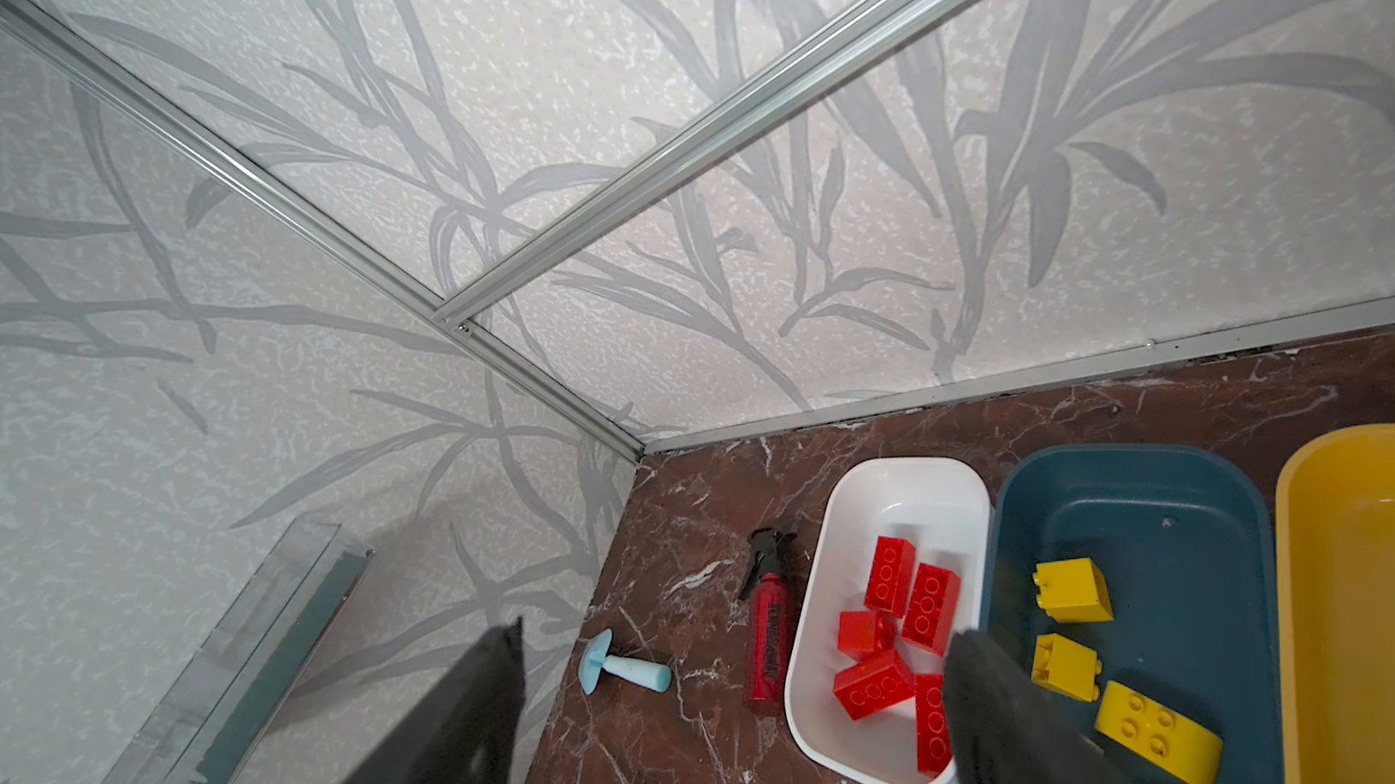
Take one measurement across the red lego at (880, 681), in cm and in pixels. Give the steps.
Real size ≈ 6.7 cm
Opposite edges: (840, 702), (908, 668)
Size in pixels = √((908 − 840)² + (702 − 668)²) = 76 px
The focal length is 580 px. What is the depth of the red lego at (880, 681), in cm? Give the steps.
Depth = focal length × real size / size in pixels = 580 × 6.7 / 76 = 51.1 cm
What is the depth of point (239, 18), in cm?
57.3
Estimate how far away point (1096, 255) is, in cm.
49.8
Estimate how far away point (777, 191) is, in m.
0.549
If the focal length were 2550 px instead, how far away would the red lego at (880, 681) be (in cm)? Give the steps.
Depth = focal length × real size / size in pixels = 2550 × 6.7 / 76 = 224.8 cm
